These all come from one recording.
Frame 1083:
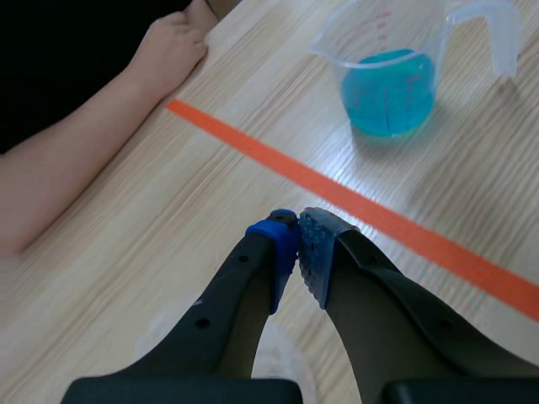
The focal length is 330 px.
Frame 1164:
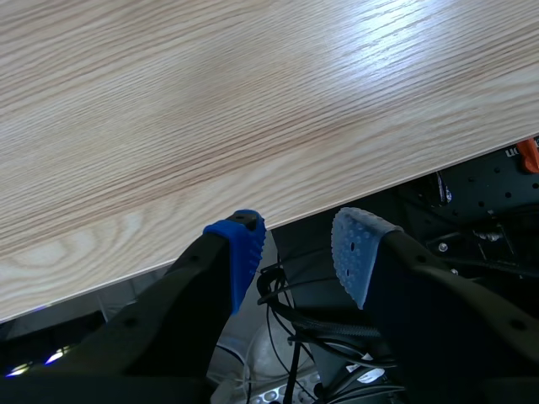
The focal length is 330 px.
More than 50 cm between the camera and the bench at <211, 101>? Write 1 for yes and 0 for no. 0
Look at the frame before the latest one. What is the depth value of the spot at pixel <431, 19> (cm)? 25.1 cm.
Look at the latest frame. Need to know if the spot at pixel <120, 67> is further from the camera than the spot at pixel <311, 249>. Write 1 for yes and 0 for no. 0
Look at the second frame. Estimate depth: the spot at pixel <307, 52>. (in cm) 18.5 cm.
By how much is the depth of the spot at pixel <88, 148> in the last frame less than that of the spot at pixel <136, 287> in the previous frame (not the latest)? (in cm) 10.9 cm.
